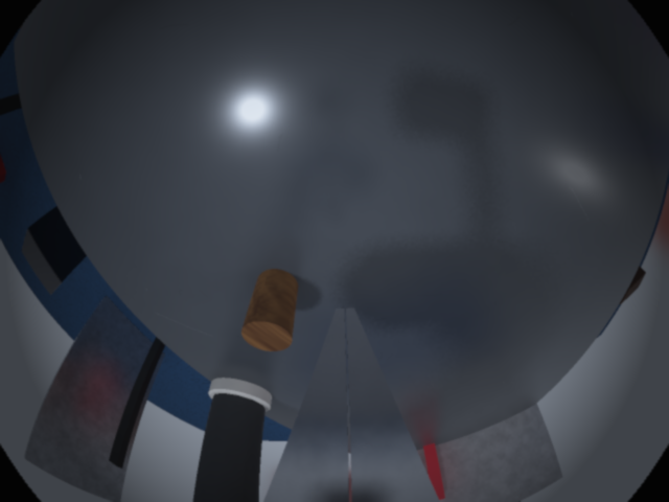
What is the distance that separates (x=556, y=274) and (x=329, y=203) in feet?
0.829

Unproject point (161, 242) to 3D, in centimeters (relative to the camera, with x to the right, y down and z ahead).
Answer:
(-12.7, -0.7, 14.5)

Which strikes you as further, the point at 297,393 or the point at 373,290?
the point at 297,393

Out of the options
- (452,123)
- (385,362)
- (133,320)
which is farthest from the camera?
(133,320)

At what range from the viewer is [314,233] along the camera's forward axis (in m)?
0.147

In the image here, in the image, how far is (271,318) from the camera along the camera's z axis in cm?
12.5

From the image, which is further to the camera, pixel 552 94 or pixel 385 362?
pixel 385 362

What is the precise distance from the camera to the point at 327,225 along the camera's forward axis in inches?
5.66

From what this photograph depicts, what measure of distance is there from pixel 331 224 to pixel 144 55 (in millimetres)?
161

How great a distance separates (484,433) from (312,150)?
1.233 m

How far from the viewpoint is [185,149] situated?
0.111 metres

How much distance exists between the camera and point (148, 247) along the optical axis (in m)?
0.147

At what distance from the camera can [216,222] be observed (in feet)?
0.456

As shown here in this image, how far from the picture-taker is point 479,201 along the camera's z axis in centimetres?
13.6

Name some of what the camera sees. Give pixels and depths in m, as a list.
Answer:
- cylinder (272, 311): 0.130 m

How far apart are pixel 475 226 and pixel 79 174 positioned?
30.6 cm

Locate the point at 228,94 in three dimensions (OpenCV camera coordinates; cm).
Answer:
(-5.5, -8.1, 9.8)

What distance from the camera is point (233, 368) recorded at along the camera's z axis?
24.3cm
